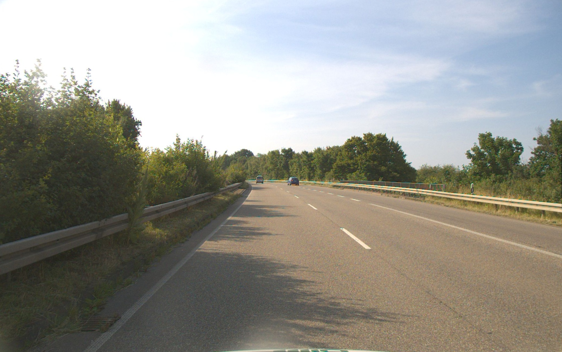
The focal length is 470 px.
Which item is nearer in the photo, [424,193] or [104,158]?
[104,158]

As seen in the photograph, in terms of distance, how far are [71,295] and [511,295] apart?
5514mm

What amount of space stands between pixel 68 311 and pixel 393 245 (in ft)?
24.2

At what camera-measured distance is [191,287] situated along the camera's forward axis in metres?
6.59

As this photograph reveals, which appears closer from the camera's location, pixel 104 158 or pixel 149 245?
pixel 104 158

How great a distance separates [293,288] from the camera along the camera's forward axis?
6.57 meters

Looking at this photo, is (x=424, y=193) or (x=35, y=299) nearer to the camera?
(x=35, y=299)

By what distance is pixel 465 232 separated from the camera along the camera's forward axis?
44.4 ft

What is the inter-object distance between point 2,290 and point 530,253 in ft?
31.0

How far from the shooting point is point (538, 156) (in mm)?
31861

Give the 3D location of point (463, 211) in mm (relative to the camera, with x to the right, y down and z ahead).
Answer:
(8743, 1779, 23264)

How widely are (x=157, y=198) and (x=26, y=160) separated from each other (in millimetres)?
6819

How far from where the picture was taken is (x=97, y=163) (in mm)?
7292

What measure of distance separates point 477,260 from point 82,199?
6964 mm

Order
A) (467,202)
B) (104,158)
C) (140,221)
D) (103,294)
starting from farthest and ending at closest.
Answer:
(467,202) > (140,221) > (104,158) > (103,294)

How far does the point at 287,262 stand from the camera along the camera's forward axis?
848cm

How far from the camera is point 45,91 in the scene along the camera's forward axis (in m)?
6.46

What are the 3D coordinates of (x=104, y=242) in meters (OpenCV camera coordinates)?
(-2.99, 1.09, 7.82)

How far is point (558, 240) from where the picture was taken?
1240cm

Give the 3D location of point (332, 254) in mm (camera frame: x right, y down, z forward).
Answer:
(929, 1540, 9370)

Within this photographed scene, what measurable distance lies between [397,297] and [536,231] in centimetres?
1054

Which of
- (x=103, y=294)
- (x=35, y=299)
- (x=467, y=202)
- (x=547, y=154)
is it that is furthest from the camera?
(x=547, y=154)

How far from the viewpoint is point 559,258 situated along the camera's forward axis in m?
9.20
